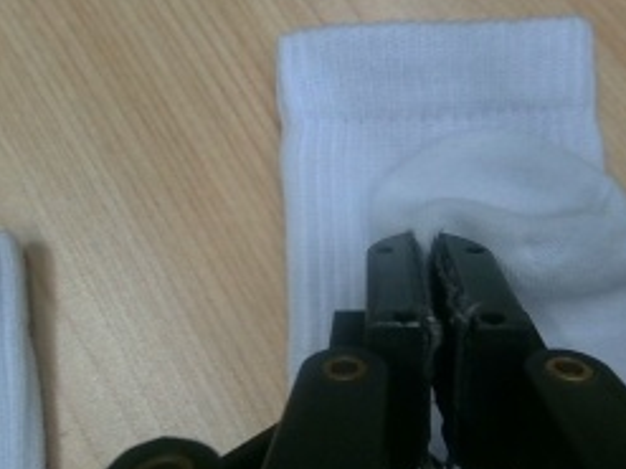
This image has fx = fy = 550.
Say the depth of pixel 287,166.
about 12.6cm
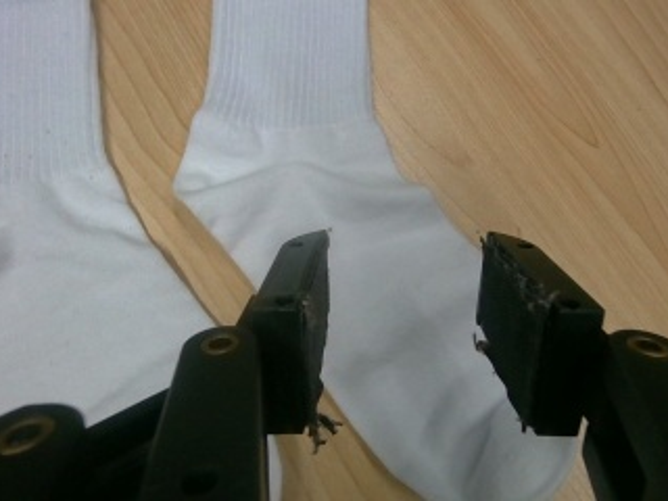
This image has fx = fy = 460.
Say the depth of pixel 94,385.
about 16.5cm
